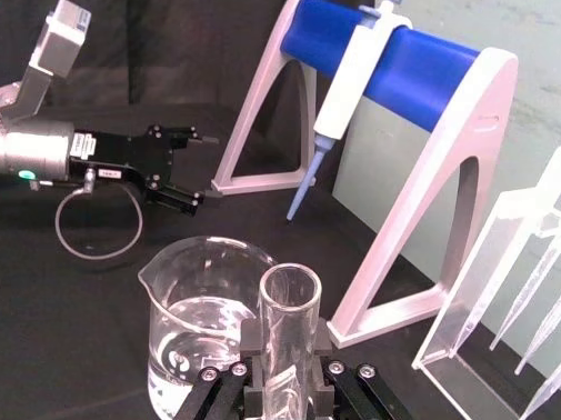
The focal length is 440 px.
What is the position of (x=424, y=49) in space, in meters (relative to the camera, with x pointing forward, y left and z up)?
(0.370, -0.121, 0.135)

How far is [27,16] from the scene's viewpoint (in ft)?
2.17

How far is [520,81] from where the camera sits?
701mm

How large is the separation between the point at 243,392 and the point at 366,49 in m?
0.33

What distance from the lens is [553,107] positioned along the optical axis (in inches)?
26.32

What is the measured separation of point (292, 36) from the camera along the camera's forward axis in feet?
1.69

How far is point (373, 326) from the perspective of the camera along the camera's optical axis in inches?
17.31

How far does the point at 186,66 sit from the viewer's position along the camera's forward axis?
0.85 metres

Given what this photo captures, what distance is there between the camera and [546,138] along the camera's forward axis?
0.68m

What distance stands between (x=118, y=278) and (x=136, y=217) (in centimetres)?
10.7

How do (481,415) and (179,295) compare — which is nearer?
(179,295)

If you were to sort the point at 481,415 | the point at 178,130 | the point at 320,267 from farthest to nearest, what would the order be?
1. the point at 320,267
2. the point at 178,130
3. the point at 481,415

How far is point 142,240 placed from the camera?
492mm

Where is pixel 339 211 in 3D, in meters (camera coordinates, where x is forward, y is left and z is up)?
(0.633, -0.083, -0.002)

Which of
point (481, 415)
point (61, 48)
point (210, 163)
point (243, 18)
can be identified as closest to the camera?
point (61, 48)

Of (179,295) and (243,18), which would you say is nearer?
(179,295)

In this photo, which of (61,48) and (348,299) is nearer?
(61,48)

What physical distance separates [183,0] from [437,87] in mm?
591

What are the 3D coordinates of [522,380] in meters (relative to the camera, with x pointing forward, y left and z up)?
(0.434, -0.228, -0.161)

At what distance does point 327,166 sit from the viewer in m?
1.00

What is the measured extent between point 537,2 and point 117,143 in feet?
2.11

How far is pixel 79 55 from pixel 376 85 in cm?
57.0

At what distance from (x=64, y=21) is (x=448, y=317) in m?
0.38
